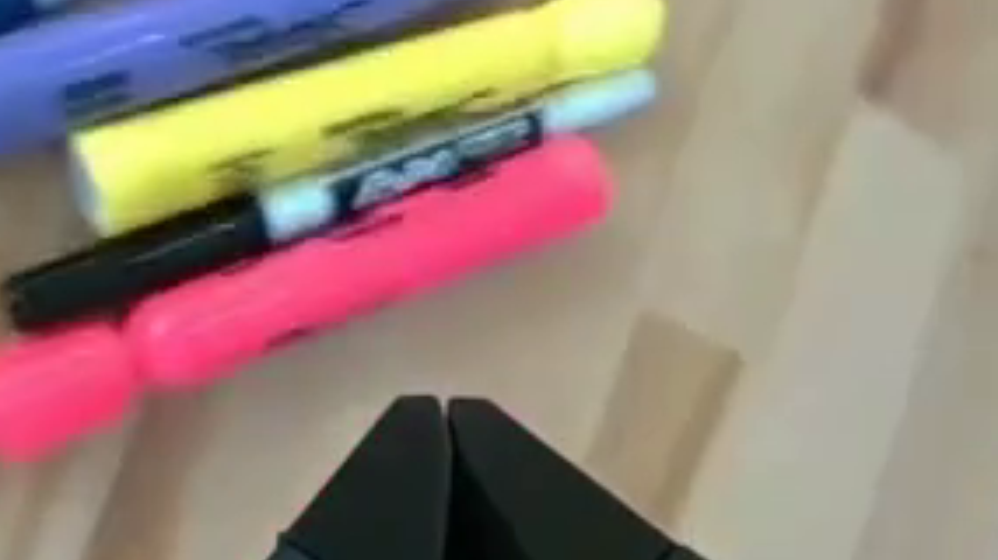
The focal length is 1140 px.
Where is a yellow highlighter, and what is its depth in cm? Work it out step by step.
Location: (232, 141)
Opposite edges: (357, 55), (384, 149)
Span in pixels = √((384 - 357)² + (149 - 55)²) = 98 px
True span ≈ 1.8 cm
Distance = focal length · true span / span in pixels = 1140 · 1.8 / 98 = 20.9 cm
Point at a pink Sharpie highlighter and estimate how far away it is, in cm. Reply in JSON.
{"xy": [54, 386], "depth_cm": 18.3}
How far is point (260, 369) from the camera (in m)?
0.21
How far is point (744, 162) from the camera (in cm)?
25.4
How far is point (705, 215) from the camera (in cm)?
25.1
